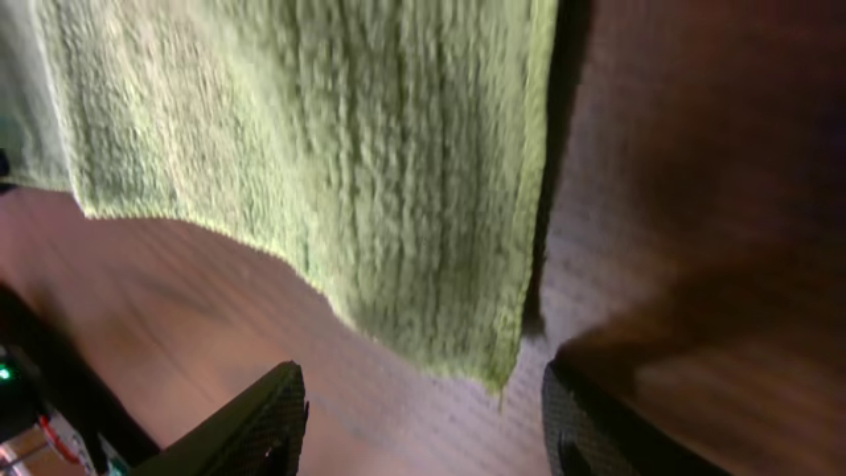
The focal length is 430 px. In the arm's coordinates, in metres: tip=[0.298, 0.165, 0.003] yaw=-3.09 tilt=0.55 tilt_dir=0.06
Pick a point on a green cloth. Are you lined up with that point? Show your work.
Green cloth: at (321, 126)
Going straight down, the gripper lands at: (429, 380)
Offset right in the picture ≈ -0.019 m
Offset up in the picture ≈ 0.057 m
Picture right, in the arm's axes = (cos(yaw), sin(yaw)) = (cos(-3.09), sin(-3.09)) = (-0.999, -0.052)
Picture up, in the arm's axes = (-sin(yaw), cos(yaw)) = (0.052, -0.999)
Move = offset right · picture right + offset up · picture up = -0.019 · (-0.999, -0.052) + 0.057 · (0.052, -0.999) = (0.022, -0.056) m
Target = tip + move = (0.298, 0.165) + (0.022, -0.056) = (0.320, 0.109) m
Distance to move = √(0.022² + (-0.056)²) = 0.060 m
Lined up (within 0.02 m)? 0.060 ≥ 0.02, so no
